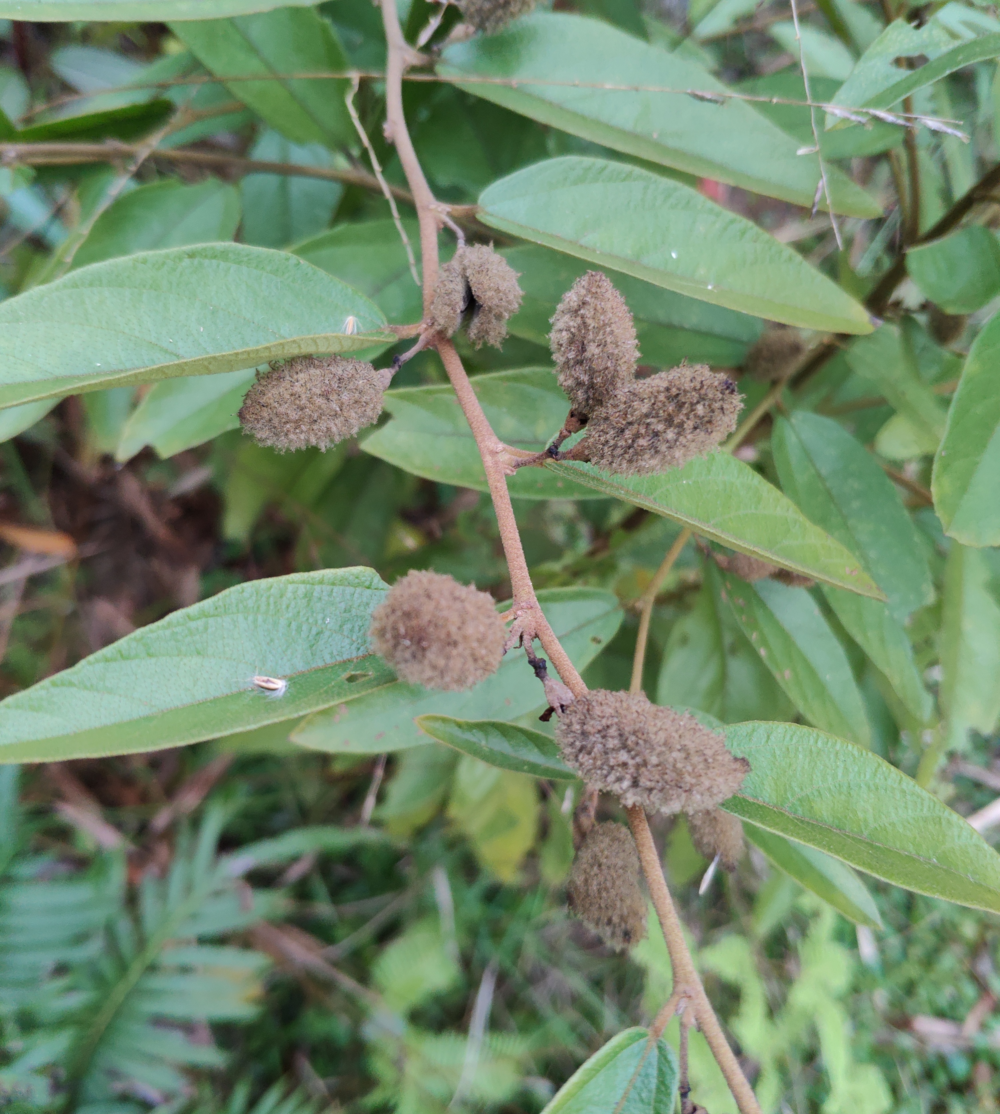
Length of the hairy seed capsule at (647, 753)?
1.9 centimeters.
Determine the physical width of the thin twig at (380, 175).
0.1 centimeters.
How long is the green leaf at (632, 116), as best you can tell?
6.3 centimeters.
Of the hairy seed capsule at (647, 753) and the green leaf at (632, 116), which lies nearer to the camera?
The hairy seed capsule.
